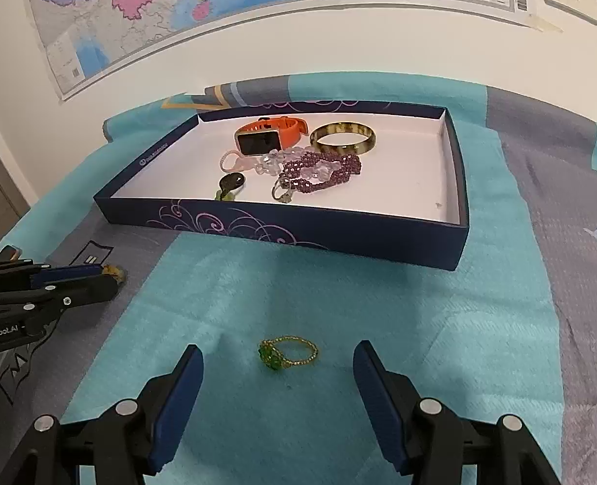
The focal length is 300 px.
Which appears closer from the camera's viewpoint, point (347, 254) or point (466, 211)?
point (466, 211)

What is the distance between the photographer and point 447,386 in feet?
0.344

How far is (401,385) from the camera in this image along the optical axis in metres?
0.081

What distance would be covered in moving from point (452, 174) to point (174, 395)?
21.5cm

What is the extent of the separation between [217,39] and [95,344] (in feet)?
1.385

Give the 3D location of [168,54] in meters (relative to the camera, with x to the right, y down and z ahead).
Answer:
(-0.205, -0.321, 0.392)

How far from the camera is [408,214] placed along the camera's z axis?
18.7 cm

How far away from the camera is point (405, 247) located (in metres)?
0.149

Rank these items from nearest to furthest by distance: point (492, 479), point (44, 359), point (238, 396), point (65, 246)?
point (492, 479) < point (238, 396) < point (44, 359) < point (65, 246)

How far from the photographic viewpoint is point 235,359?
0.132 meters

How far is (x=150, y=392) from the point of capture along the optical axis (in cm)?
7.4

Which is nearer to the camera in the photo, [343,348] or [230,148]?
[343,348]

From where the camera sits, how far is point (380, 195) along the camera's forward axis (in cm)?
20.5

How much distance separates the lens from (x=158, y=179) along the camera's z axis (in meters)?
0.283

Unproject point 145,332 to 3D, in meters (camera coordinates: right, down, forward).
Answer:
(-0.089, 0.051, 0.151)

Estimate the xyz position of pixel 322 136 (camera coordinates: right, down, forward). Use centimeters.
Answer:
(2.5, -10.7, 28.6)

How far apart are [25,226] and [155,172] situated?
26.8 centimetres

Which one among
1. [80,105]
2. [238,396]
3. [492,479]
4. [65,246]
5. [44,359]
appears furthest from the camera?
[80,105]

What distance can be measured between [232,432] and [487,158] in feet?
0.932

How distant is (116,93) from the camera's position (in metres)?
0.478

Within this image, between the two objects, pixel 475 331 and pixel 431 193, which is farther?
pixel 431 193

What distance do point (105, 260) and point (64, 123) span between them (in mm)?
706

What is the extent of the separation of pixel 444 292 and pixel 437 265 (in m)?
0.016
